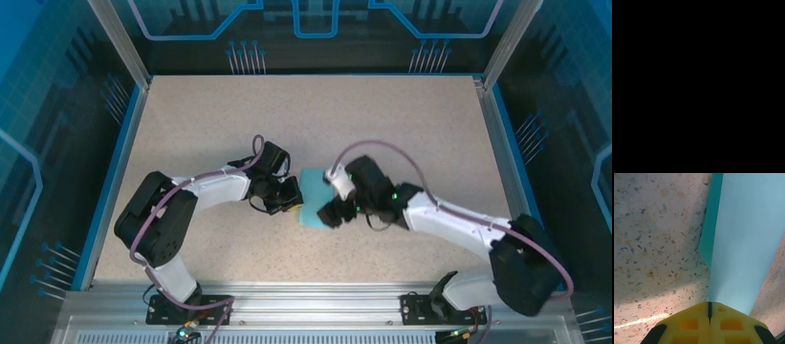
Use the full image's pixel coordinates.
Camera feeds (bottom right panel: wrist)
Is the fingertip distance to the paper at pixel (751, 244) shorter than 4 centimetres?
No.
